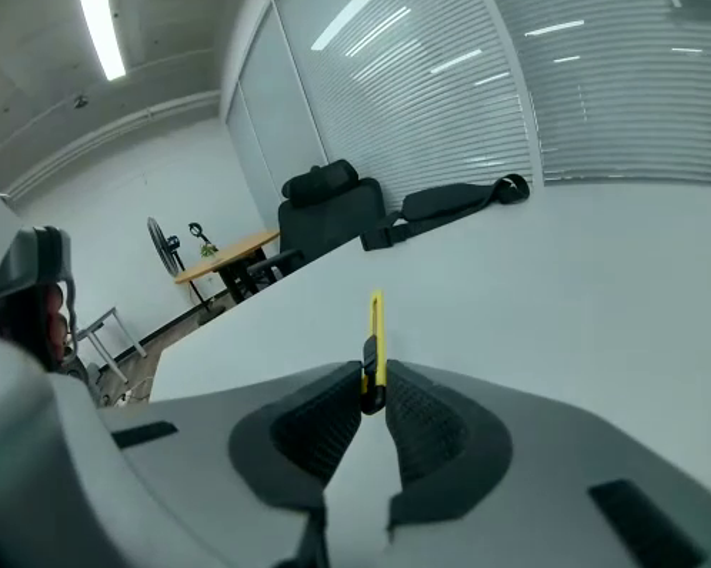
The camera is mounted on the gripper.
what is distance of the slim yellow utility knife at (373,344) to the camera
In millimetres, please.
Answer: 129 millimetres.
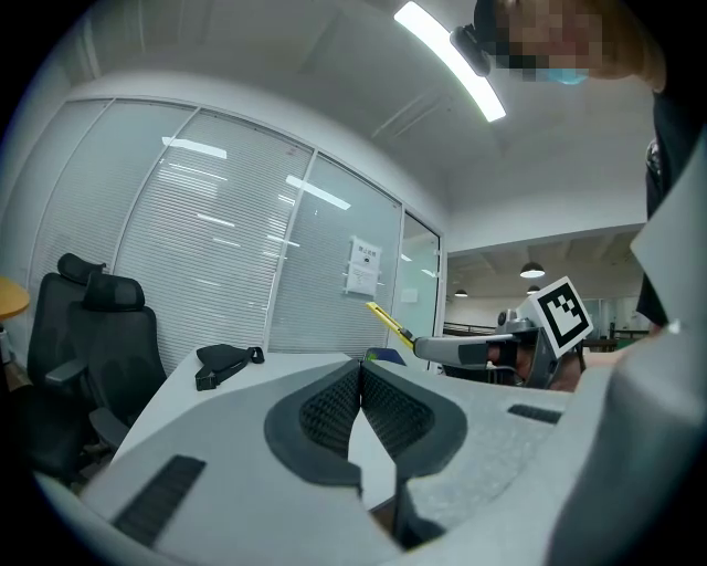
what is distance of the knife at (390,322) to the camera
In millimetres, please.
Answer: 207 millimetres.
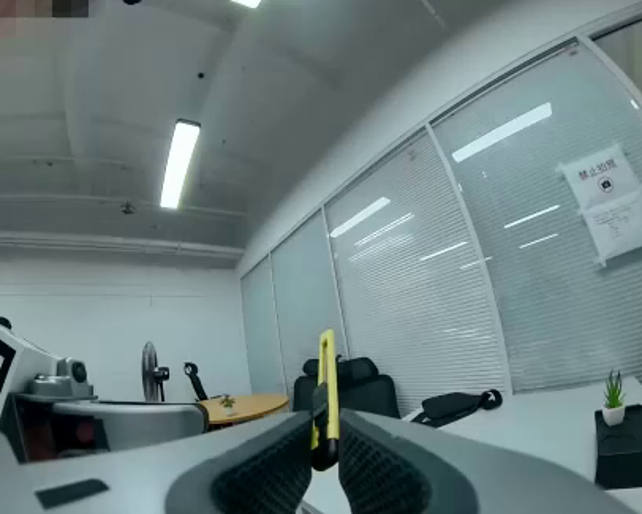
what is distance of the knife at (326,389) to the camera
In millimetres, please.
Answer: 115 millimetres.
